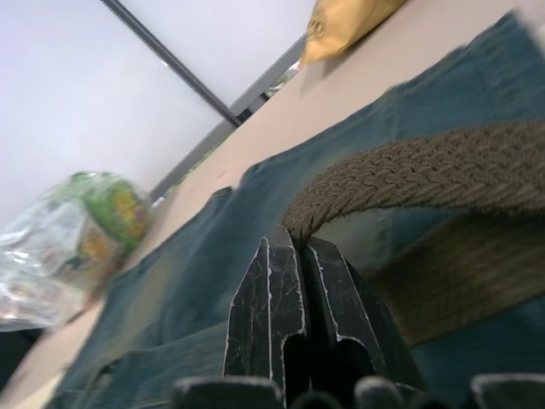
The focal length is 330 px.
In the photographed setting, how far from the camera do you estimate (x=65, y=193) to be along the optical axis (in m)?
0.55

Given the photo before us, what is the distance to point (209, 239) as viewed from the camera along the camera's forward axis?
0.30 m

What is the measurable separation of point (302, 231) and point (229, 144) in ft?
1.67

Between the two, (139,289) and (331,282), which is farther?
(139,289)

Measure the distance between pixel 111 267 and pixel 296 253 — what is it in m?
0.53

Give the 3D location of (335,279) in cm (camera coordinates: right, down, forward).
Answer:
(1.3, 1.5, 6.9)

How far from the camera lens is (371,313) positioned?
0.209 feet

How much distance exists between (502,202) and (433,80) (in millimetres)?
161

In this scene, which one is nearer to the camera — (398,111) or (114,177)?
(398,111)

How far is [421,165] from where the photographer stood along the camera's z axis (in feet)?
0.27

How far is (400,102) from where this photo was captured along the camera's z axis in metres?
0.22

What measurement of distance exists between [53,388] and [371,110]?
19.15 inches

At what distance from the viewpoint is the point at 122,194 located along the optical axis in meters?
0.56

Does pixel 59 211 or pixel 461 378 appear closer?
pixel 461 378

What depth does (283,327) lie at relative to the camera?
2.28 inches

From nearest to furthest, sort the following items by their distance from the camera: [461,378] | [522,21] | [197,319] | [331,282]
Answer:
1. [331,282]
2. [461,378]
3. [522,21]
4. [197,319]

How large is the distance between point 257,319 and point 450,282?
66mm

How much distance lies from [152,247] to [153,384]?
327mm

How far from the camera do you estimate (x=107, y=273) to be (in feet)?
1.72

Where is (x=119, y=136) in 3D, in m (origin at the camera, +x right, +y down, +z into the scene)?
(-0.367, -0.166, 0.801)

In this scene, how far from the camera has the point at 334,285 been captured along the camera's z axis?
0.224 ft

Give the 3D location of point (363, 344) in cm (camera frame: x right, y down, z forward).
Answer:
(1.6, 2.4, 5.7)

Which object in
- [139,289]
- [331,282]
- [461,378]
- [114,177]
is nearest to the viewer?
[331,282]
